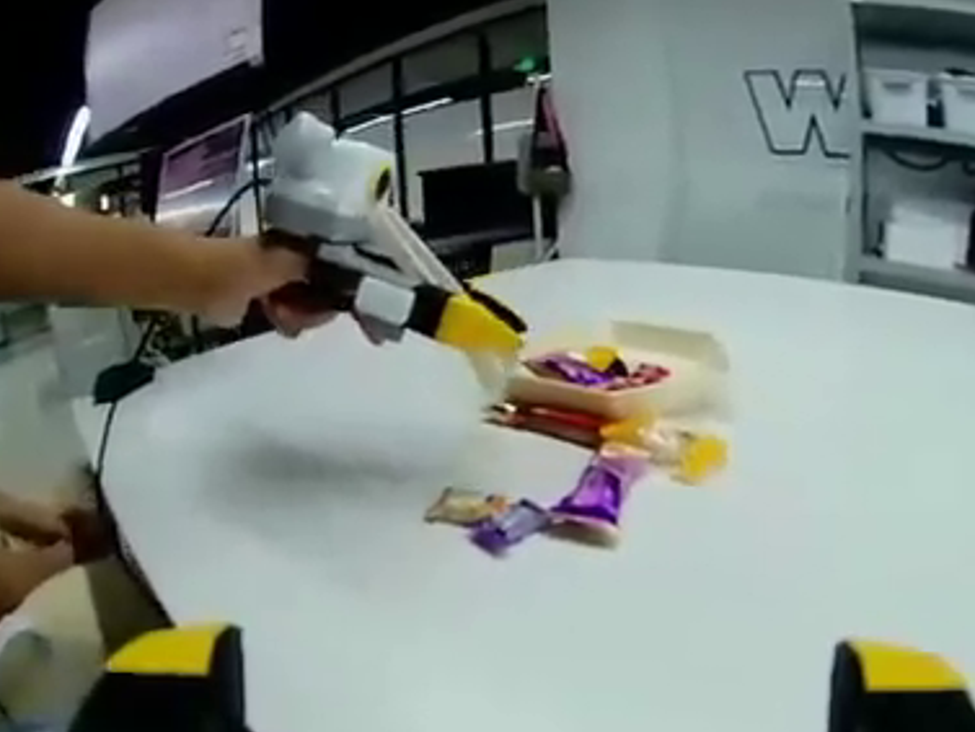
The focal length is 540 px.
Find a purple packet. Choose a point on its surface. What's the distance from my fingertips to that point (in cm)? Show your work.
Where the fingertips would meet: at (573, 612), depth ≈ 12.8 cm
Purple packet: at (523, 518), depth ≈ 27.7 cm
Ahead = object depth - fingertip depth = 27.7 - 12.8 = 14.9 cm
Right of the fingertips ≈ -1.4 cm
Down from the fingertips ≈ 1.1 cm
Distance = √(ahead² + right² + down²) = √(14.9² + (-1.4)² + 1.1²) = 15.0 cm
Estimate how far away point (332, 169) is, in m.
0.29
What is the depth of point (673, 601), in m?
0.22
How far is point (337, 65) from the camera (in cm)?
389.0
